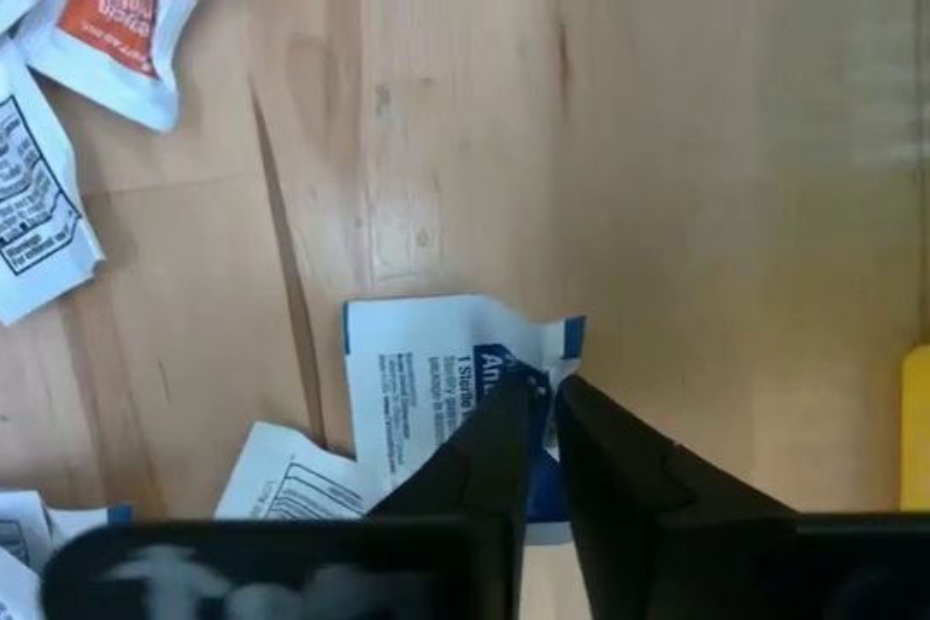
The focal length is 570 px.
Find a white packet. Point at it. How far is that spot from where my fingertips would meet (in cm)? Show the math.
Where the fingertips would meet: at (554, 406), depth ~ 10.9 cm
White packet: at (97, 44), depth ~ 8.8 cm
Forward = object depth - fingertip depth = 8.8 - 10.9 = -2.1 cm
Right of the fingertips ~ -7.4 cm
Down from the fingertips ~ -6.0 cm
Straight-line distance = sqrt(forward**2 + right**2 + down**2) = sqrt((-2.1)**2 + (-7.4)**2 + (-6.0)**2) = 9.8 cm
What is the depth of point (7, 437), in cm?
10.8
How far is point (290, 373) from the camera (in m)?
0.108
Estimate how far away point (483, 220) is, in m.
0.100
